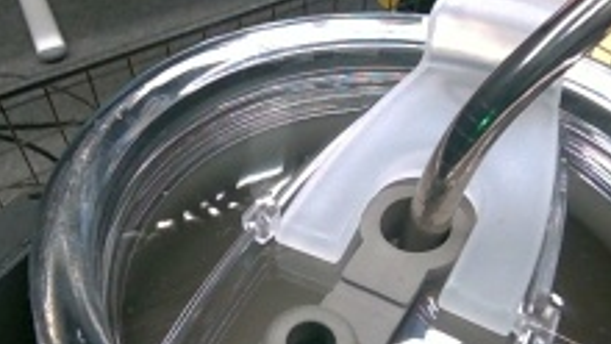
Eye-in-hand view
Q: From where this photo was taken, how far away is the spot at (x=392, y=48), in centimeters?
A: 14.3cm
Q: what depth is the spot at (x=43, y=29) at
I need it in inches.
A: 61.7in
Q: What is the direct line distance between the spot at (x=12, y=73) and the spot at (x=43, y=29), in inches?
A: 5.9in
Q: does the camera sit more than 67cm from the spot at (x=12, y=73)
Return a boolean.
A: true
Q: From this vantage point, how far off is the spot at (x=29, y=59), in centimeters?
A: 153.5cm
